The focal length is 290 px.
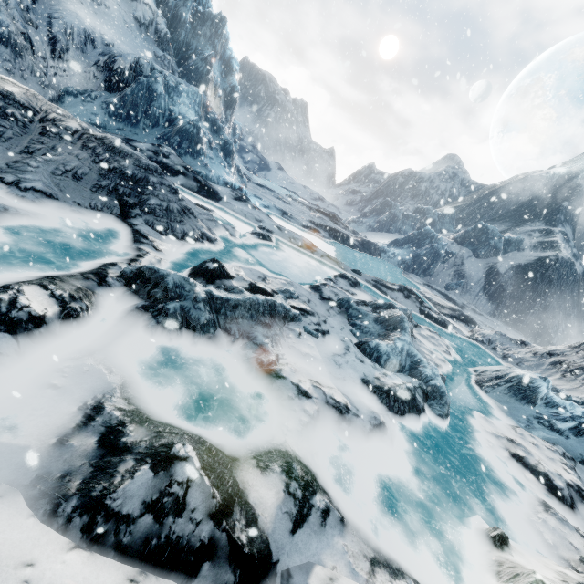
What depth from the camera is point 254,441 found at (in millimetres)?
4164

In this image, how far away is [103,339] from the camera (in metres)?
4.39

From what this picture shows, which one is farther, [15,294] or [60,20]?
[60,20]

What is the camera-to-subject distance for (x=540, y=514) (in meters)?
5.79

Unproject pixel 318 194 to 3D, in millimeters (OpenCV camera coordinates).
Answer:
(6496, -24275, 72938)

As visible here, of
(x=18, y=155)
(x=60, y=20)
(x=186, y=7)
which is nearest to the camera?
(x=18, y=155)

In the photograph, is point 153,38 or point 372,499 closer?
point 372,499

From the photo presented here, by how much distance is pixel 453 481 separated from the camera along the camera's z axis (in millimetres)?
5859

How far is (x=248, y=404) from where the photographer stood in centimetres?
487

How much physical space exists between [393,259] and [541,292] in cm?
1758

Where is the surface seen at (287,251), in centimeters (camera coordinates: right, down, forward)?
(-22, -216, 1550)

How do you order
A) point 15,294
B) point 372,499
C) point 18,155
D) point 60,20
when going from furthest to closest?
point 60,20
point 18,155
point 372,499
point 15,294

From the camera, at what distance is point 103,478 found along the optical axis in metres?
2.64

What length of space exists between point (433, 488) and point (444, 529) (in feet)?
2.37

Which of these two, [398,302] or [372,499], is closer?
[372,499]

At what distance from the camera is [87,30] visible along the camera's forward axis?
19.9m

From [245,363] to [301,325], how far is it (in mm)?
2543

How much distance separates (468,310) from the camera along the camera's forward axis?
29656 millimetres

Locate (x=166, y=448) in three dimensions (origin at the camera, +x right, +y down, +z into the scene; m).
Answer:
(-1.21, 1.51, 2.81)

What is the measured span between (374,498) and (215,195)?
15815 mm

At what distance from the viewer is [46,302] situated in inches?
161

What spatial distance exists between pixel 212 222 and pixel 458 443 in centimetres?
1109

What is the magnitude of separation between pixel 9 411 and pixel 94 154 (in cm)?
864
